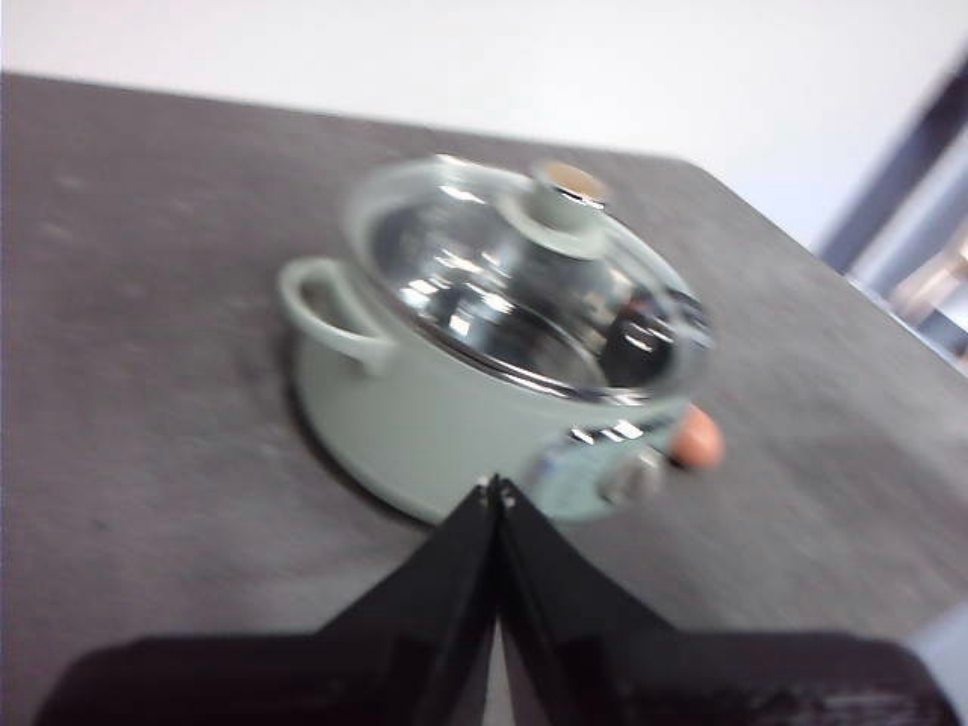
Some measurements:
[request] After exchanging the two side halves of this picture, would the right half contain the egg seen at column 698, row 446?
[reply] no
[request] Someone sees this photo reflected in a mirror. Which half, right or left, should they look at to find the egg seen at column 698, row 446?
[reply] left
